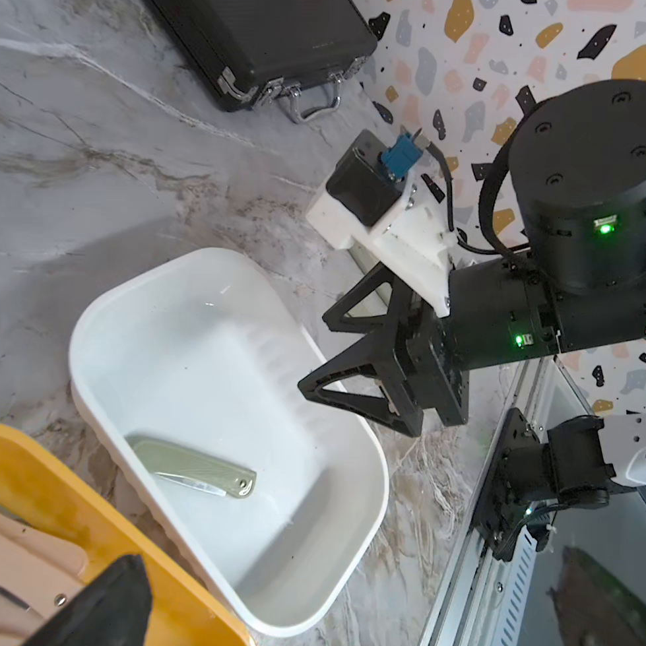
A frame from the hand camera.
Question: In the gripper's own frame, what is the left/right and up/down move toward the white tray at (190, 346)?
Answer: Shift 134mm left and 93mm down.

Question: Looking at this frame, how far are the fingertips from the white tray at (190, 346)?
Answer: Something like 304mm.

